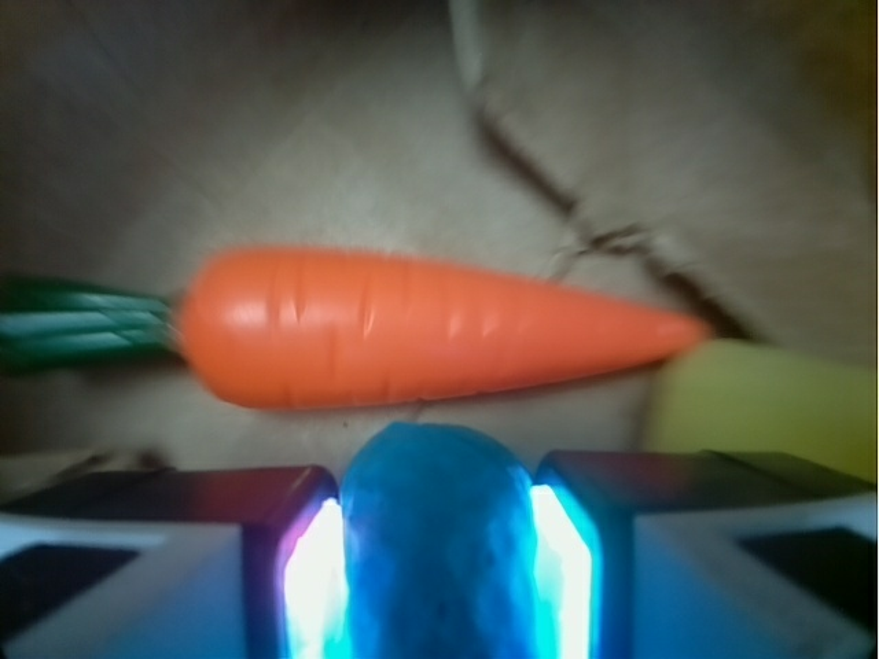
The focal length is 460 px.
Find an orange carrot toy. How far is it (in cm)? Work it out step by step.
Pixel: (294, 328)
Edge pixels: (354, 253), (354, 404)
Size in the image = 404 - 253 = 151 px
Actual size ≈ 2.9 cm
Distance from the camera = focal length · actual size / size in the image = 460 · 2.9 / 151 = 8.8 cm
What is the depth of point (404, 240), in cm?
10.7
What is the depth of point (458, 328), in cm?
8.2
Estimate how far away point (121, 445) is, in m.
0.100
